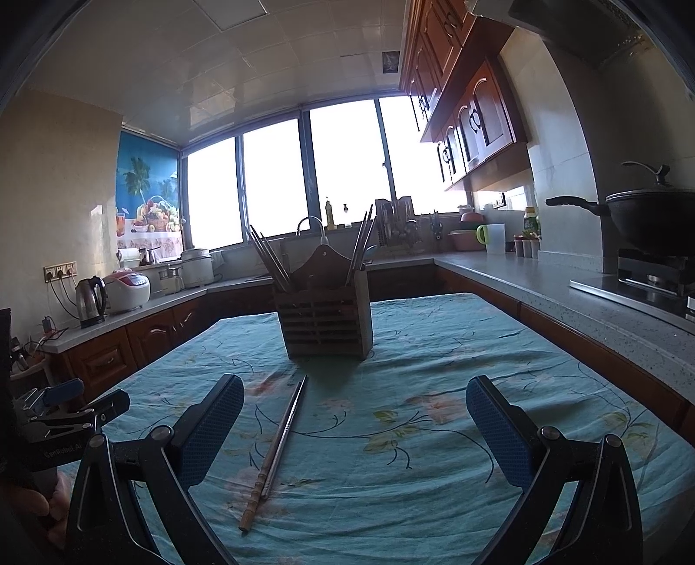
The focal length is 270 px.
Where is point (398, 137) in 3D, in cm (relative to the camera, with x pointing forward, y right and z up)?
(195.8, 39.0, 136.8)

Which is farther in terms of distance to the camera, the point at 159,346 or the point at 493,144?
the point at 159,346

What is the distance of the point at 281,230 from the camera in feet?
7.230

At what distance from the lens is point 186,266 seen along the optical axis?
70.15 inches

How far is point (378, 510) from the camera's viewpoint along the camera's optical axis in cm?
14.3

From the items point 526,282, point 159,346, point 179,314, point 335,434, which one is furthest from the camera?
point 179,314

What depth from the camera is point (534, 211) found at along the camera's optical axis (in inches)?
41.52

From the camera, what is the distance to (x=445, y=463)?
177 mm

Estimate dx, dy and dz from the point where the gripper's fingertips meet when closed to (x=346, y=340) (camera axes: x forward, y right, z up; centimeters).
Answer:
(28.7, -1.1, -3.0)

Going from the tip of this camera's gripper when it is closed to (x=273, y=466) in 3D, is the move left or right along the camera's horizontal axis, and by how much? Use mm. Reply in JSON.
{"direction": "left", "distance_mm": 71}

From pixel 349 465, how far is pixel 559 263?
89.7cm

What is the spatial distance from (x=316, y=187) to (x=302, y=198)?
0.495 ft

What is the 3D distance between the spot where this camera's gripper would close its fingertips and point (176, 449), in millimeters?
91

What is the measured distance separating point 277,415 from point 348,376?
11.8 centimetres

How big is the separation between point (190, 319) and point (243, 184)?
1391mm

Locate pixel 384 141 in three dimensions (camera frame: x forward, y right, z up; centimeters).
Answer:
(196.6, 26.5, 132.1)

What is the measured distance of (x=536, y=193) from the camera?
759mm

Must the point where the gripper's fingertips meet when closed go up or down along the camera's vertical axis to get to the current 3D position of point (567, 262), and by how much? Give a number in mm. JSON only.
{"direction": "up", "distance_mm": 150}

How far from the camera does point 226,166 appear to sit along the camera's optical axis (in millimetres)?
2116

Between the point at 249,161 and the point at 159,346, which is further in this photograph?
the point at 249,161

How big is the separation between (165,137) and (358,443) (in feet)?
9.573

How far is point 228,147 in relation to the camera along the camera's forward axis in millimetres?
2078

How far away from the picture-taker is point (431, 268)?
55.24 inches

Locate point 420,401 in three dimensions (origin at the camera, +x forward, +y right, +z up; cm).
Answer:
(27.5, 7.4, -11.4)

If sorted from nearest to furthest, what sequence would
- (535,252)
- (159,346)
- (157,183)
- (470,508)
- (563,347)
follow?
(470,508)
(563,347)
(535,252)
(159,346)
(157,183)

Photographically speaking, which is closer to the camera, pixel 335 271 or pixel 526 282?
pixel 335 271

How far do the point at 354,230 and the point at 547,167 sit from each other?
1.440 m
